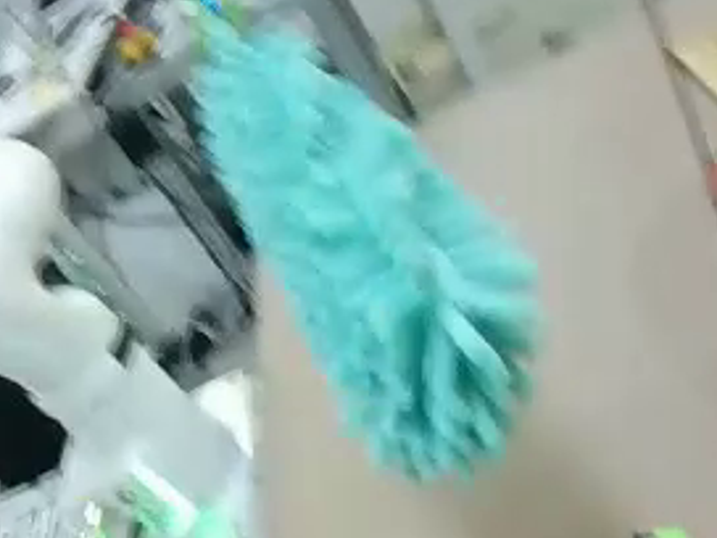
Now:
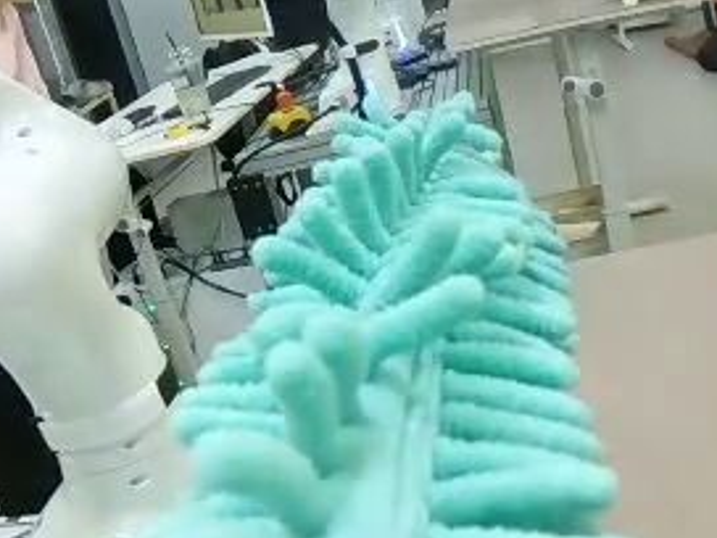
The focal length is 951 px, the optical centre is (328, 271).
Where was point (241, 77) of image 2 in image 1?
[82, 19]
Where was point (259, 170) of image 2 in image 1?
[129, 102]
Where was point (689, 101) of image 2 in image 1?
out of view
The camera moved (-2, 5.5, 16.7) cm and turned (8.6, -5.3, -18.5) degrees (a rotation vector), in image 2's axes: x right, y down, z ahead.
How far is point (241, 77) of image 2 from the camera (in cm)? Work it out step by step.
Match in image 1: (82, 19)
Lens distortion: too large to triangulate
Estimated depth ≈ 284.4 cm
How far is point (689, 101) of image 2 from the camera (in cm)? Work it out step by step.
Match in image 1: out of view, so can't triangulate
Estimated depth ≈ 403.4 cm
